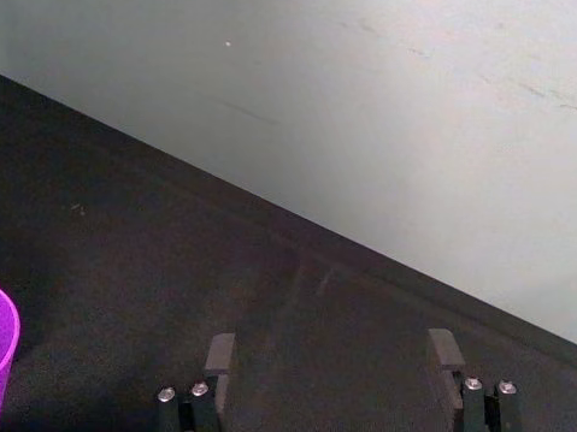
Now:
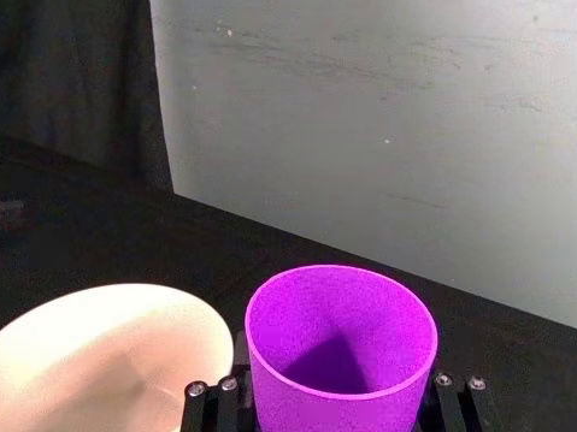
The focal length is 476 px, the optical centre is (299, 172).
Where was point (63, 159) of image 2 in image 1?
out of view
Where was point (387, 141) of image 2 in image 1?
[227, 43]
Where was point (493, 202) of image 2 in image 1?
[322, 124]
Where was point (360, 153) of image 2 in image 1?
[198, 52]
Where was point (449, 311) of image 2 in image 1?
[230, 210]
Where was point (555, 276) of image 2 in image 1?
[367, 203]
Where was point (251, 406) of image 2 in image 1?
on the gripper
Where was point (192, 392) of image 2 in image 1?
on the gripper
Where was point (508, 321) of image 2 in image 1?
[288, 227]
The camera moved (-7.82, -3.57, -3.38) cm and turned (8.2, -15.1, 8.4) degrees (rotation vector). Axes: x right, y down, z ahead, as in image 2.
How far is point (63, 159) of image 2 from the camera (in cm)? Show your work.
Same point in image 1: out of view, so can't triangulate
Depth ≈ 71.9 cm
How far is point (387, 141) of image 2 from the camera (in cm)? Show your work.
Same point in image 1: (227, 43)
Lens distortion: small
Corrected for the turn = (227, 43) rotated by (-8.2, 15.1, -8.4) degrees = (341, 117)
Shift in x = 341 - 387 = -46 px
Pixels from centre = 341 - 299 = 42 px
Depth = (focal length * move right - pixels from centre * move ahead) / shift = (476 * (-7.82) - 42 * (-3.38)) / (-46) = (-3722.32 - (-141.96)) / (-46) = -3580.36 / (-46) = 77.8 cm
